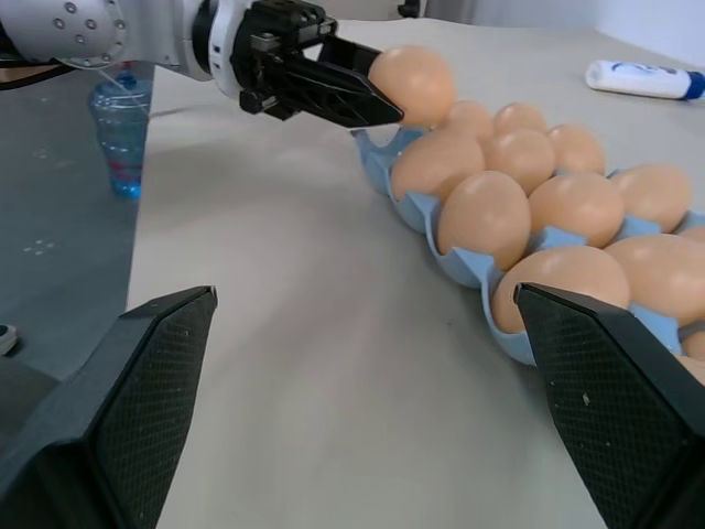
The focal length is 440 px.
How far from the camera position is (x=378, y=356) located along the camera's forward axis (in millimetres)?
187

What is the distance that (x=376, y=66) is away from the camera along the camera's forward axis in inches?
8.92

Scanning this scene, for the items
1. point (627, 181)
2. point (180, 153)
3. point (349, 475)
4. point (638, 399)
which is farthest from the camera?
point (180, 153)

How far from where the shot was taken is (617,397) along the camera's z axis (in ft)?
0.223

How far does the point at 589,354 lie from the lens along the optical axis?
75 millimetres

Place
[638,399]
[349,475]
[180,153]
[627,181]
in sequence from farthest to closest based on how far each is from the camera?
1. [180,153]
2. [627,181]
3. [349,475]
4. [638,399]

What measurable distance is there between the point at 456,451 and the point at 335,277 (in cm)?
10.4

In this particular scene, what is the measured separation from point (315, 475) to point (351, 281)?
0.333 feet

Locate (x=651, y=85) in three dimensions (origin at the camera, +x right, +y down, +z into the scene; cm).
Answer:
(37.7, -22.1, 53.6)

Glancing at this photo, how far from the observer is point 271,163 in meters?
0.315

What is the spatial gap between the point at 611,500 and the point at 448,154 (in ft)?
0.625

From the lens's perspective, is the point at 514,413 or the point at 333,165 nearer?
the point at 514,413

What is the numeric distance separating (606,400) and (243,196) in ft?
0.805

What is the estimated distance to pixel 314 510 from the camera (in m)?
0.137

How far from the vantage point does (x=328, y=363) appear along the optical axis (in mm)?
183

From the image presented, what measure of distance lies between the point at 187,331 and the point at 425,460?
10.4 centimetres

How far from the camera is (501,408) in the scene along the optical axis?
6.74 inches

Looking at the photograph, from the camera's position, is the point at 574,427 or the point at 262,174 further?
the point at 262,174

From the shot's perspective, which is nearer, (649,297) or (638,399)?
(638,399)

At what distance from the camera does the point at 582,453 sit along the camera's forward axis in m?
0.078

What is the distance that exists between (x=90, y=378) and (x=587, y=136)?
0.968 ft

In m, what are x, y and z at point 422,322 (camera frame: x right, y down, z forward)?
(0.035, 0.027, 0.205)

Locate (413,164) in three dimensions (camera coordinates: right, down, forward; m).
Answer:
(0.036, -0.053, 0.235)
